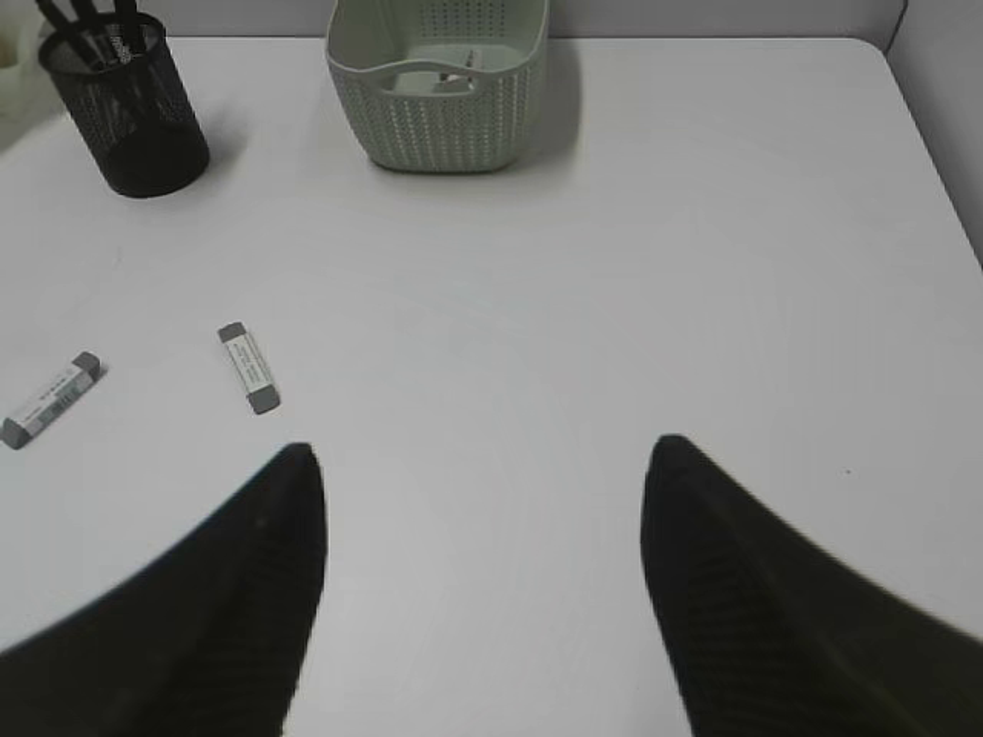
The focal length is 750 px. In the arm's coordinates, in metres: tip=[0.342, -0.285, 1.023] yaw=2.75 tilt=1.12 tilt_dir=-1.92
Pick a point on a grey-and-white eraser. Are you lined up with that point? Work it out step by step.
Grey-and-white eraser: pixel (243, 352)
Spot straight below the gripper: below the image
Error right in the image ≈ -0.156 m
Error up in the image ≈ 0.223 m
Image right, in the arm's axes = (cos(yaw), sin(yaw)) = (cos(2.75), sin(2.75)) = (-0.924, 0.382)
Image up, in the arm's axes = (-sin(yaw), cos(yaw)) = (-0.382, -0.924)
Move = error right · image right + error up · image up = -0.156 · (-0.924, 0.382) + 0.223 · (-0.382, -0.924) = (0.059, -0.266) m
Target = tip + move = (0.342, -0.285) + (0.059, -0.266) = (0.401, -0.551) m
Length of the move = √(0.059² + (-0.266)²) = 0.272 m
Lined up (within 0.02 m)? 0.272 ≥ 0.02, so no
